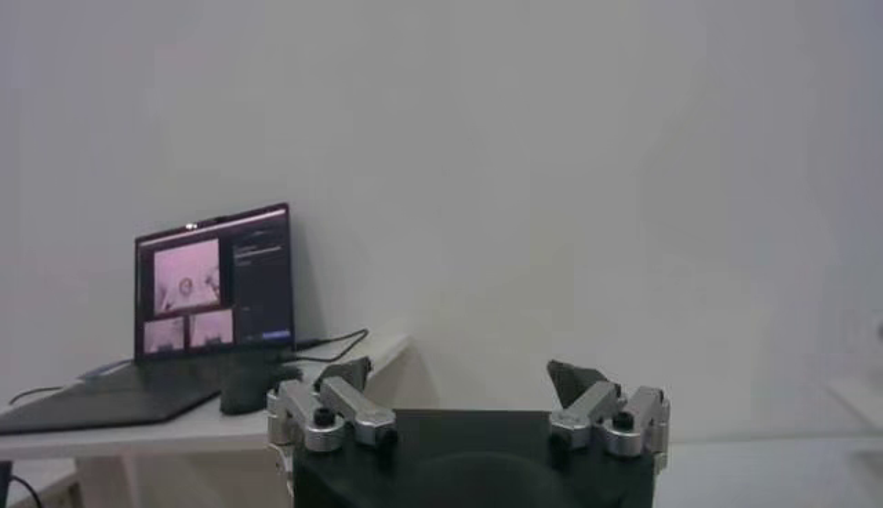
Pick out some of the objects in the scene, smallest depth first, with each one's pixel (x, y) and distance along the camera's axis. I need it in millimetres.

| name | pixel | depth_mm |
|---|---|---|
| black computer mouse | [246, 391] | 498 |
| black laptop | [214, 297] | 826 |

